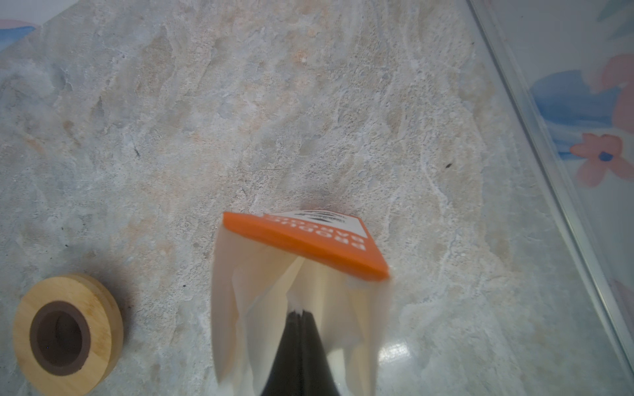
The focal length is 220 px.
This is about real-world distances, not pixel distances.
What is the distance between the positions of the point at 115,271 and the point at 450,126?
0.331 meters

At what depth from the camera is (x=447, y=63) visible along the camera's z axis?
183mm

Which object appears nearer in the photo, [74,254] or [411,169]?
[411,169]

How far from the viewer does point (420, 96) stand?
0.609ft

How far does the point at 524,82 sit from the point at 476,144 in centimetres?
11.1

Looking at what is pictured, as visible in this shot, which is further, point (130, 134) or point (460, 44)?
point (130, 134)

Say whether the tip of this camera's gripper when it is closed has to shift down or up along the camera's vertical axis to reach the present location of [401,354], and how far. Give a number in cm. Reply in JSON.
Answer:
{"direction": "down", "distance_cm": 7.4}

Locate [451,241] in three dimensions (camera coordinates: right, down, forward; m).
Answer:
(0.124, 0.034, 0.183)

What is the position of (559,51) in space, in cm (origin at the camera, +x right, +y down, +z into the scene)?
(21.7, -11.4, 18.6)

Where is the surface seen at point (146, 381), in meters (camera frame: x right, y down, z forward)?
(-0.148, 0.167, 0.215)

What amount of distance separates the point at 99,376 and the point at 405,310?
10.55 inches

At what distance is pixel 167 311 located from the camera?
212 millimetres

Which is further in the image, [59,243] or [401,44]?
[59,243]

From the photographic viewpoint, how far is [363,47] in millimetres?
191

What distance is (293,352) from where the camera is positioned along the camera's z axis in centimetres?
7.0

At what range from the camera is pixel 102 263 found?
22.0cm

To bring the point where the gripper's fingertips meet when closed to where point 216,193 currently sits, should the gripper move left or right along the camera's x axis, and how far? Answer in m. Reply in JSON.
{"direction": "left", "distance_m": 0.076}

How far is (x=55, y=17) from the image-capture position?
0.227m

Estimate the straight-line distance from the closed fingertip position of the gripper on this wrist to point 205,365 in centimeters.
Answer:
17.2

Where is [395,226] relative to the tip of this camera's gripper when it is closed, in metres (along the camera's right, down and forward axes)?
(0.082, -0.027, 0.093)

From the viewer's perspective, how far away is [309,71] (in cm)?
19.7

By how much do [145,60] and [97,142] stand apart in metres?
0.090

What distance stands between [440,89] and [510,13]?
11.7cm

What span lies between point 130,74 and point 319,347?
27.4 centimetres

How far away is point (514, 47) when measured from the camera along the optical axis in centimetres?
21.7
